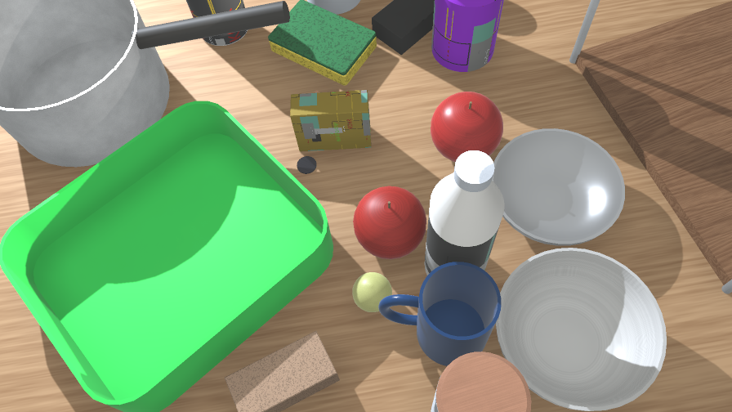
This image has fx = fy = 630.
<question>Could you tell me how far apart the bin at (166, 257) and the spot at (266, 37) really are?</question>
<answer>Just about 318 millimetres.</answer>
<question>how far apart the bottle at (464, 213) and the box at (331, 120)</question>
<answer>roughly 230 millimetres</answer>
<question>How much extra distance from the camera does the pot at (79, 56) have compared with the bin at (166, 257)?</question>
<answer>The pot at (79, 56) is 134 millimetres farther back.</answer>
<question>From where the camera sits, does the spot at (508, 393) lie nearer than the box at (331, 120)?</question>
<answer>Yes</answer>
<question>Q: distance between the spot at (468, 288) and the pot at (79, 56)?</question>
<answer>I get 579 millimetres.</answer>
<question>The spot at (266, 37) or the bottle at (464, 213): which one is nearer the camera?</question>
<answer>The bottle at (464, 213) is in front.</answer>
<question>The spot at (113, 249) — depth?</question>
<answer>The spot at (113, 249) sits about 681 millimetres away.</answer>
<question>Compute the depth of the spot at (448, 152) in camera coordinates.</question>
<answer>Around 674 millimetres.</answer>
